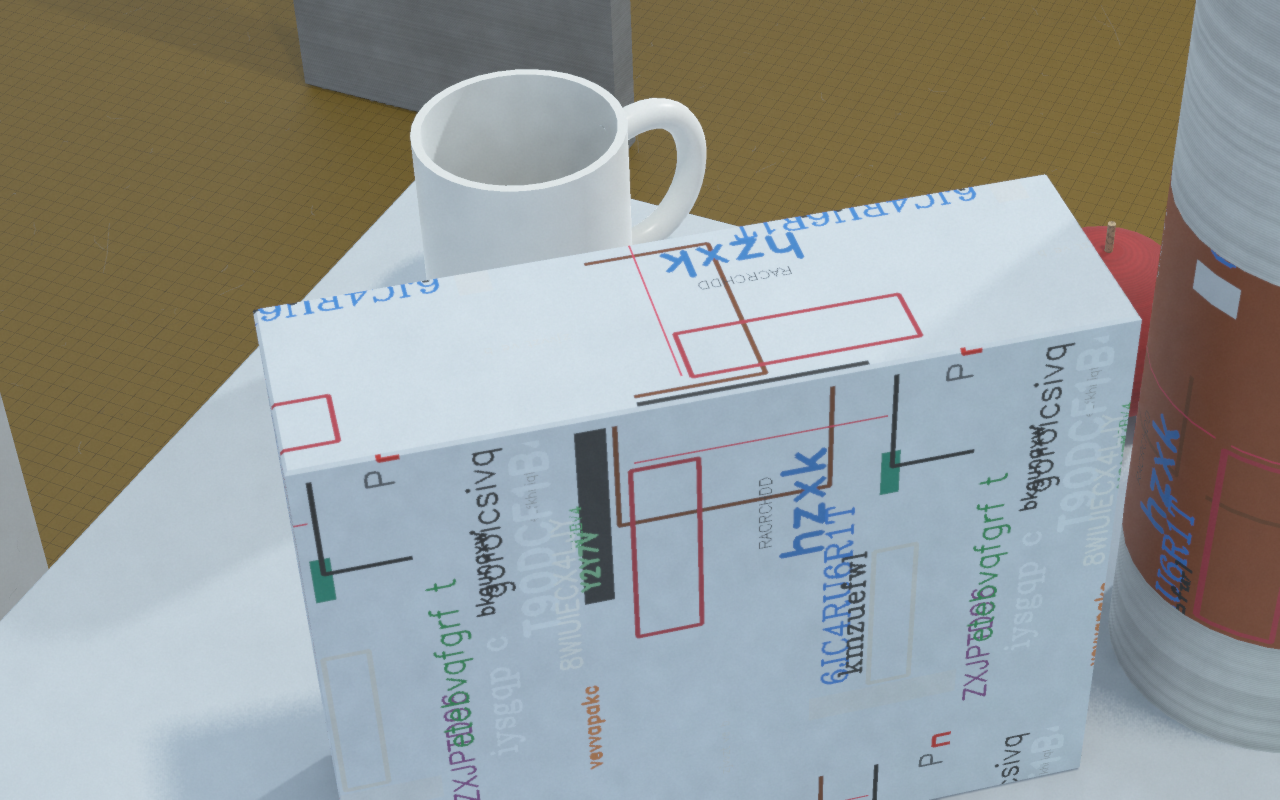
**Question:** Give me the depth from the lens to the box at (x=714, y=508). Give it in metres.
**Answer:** Its depth is about 0.538 m.

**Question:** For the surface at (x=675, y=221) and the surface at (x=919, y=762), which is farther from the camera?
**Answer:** The more distant is the surface at (x=675, y=221).

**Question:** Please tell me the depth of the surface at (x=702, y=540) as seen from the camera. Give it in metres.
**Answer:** 0.544 m or so.

